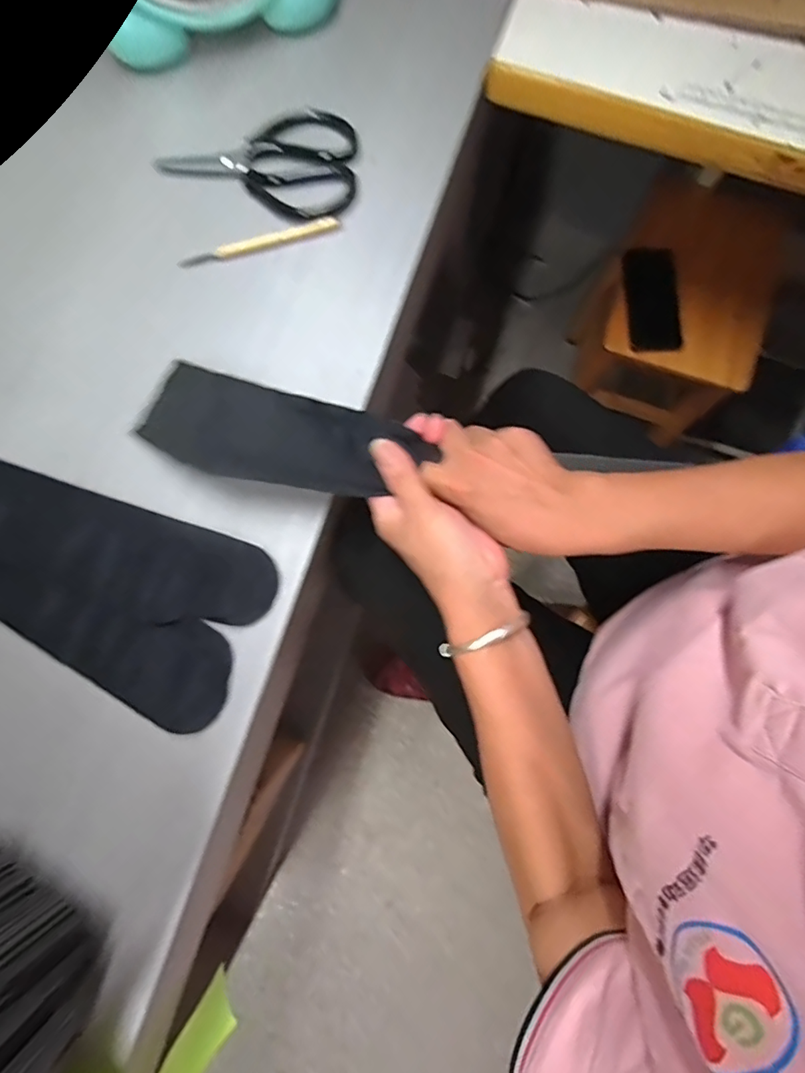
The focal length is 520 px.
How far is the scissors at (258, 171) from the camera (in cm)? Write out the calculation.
Opposite edges: (154, 168), (358, 137)
Actual span parallel to the image plane: about 19.0 cm
Apparent span = sqrt((358 - 154)^2 + (168 - 137)^2) = 206 px
Distance from the camera = focal length * actual span / apparent span = 520 * 19.0 / 206 = 48.0 cm
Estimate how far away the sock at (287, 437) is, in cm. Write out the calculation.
Opposite edges: (163, 383), (439, 459)
Actual span parallel to the image plane: about 21.4 cm
Apparent span = sqrt((439 - 163)^2 + (459 - 383)^2) = 286 px
Distance from the camera = focal length * actual span / apparent span = 520 * 21.4 / 286 = 38.9 cm
